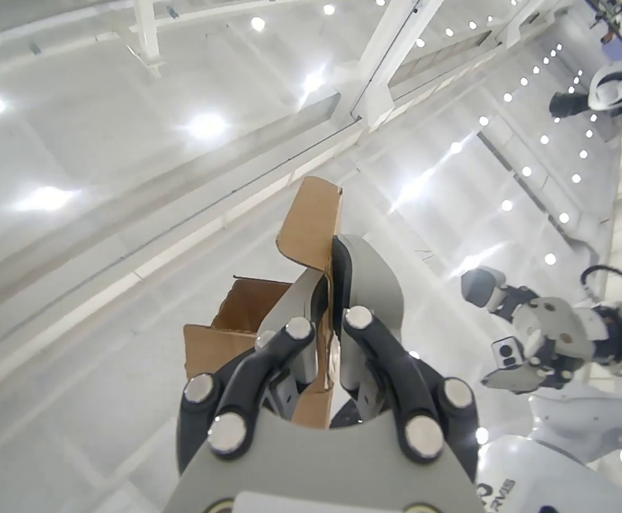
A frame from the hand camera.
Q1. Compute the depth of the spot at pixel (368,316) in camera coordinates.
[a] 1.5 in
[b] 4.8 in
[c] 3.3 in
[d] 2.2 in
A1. c

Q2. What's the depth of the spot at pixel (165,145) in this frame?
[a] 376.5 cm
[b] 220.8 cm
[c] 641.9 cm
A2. a

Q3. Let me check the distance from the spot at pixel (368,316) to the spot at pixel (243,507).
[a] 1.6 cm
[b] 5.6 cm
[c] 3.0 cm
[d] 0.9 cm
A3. b

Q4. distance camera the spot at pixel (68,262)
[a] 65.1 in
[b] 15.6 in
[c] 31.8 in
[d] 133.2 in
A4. d

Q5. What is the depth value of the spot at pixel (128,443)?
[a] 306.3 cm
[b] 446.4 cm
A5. a

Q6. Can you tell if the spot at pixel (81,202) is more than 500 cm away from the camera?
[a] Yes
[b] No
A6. b

